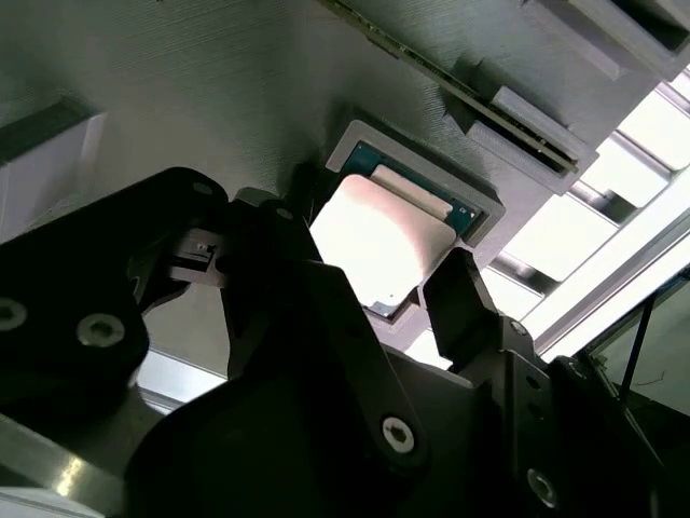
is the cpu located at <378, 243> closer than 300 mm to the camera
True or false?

true

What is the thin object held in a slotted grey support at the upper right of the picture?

It appears to be a thin circuit board seen edge-on.

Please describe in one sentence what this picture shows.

A black robotic gripper is positioned at a processor-like component with a shiny metal lid, which sits in a grey holder on a grey surface, with bright panels visible to the right.

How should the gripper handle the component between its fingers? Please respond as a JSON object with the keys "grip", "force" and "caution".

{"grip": "Hold the component by its opposite edges", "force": "gentle", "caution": "Avoid bending the circuit board or touching any exposed contacts, and lift it straight out of its holder"}

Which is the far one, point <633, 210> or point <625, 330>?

point <625, 330>

